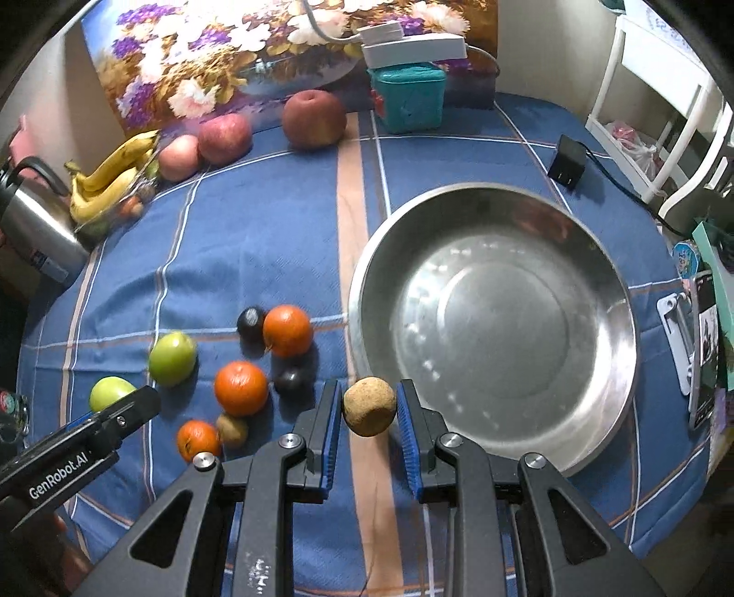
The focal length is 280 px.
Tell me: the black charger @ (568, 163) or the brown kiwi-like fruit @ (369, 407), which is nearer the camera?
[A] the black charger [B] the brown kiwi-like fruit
[B]
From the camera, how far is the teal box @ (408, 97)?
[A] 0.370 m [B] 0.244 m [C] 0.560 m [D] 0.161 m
[B]
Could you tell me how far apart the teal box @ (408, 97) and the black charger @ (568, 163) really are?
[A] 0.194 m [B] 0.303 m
[A]
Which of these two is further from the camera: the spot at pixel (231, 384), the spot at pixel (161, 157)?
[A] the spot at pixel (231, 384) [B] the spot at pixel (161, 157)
[B]
